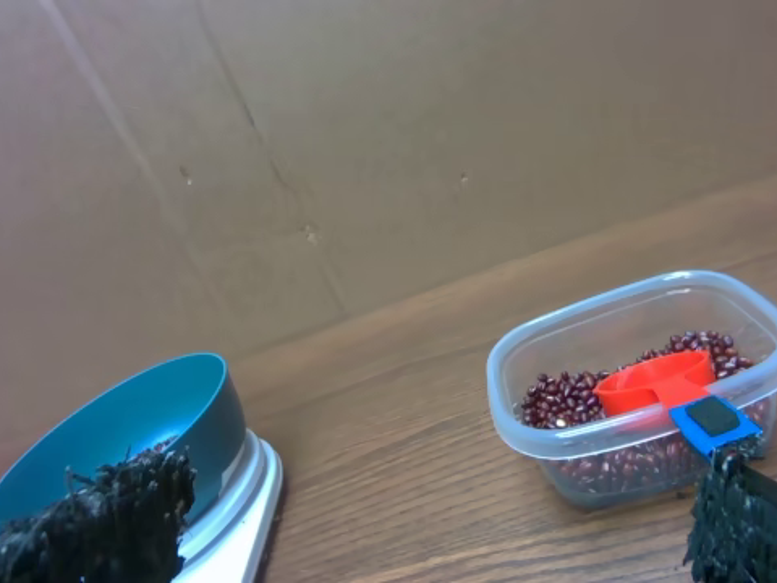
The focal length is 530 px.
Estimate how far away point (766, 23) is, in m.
0.522
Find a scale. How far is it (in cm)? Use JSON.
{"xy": [222, 543], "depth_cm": 34.0}
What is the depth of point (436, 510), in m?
0.332
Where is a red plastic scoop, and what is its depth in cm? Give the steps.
Pixel: (666, 381)
Edges: (600, 401), (712, 369)
Apparent size = sqrt((712 - 600)^2 + (401 - 369)^2) = 116 px
Physical size: about 6.2 cm
Depth = focal length * physical size / apparent size = 530 * 6.2 / 116 = 28.3 cm
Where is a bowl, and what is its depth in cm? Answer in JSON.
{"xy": [177, 402], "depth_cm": 44.1}
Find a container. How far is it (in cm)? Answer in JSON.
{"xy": [619, 459], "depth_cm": 25.6}
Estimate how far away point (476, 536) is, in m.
0.305
